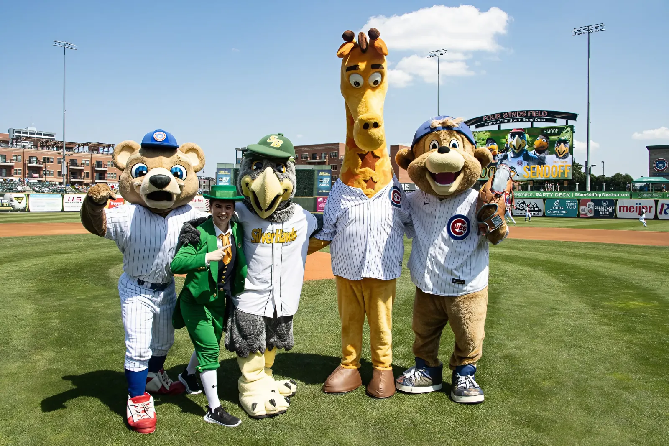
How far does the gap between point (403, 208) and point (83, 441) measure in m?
2.96

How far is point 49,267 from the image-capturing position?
30.1 ft

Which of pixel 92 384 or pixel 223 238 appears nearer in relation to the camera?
pixel 223 238

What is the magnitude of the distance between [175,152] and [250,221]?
2.81 ft

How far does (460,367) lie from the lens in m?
3.75

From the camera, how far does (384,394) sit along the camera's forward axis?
12.1 ft

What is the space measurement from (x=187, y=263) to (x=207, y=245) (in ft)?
0.69

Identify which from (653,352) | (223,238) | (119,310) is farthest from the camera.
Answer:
(119,310)

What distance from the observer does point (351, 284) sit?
3791 millimetres

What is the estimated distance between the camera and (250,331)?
11.1ft

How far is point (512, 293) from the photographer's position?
7.55 metres

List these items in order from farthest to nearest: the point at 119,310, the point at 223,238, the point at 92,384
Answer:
the point at 119,310, the point at 92,384, the point at 223,238

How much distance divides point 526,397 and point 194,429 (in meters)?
2.69

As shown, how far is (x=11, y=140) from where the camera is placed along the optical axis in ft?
249

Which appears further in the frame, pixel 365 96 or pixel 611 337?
pixel 611 337

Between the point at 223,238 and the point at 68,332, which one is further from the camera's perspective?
the point at 68,332

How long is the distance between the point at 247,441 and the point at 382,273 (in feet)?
5.21

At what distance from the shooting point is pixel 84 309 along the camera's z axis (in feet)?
20.4

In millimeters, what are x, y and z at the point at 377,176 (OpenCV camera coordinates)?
(368, -399, 3840)

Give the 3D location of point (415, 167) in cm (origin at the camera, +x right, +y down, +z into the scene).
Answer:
(67, -46, 368)

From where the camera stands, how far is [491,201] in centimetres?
349

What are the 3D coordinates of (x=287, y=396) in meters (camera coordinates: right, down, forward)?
(-0.39, 1.44, 3.71)

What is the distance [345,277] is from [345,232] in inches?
15.0
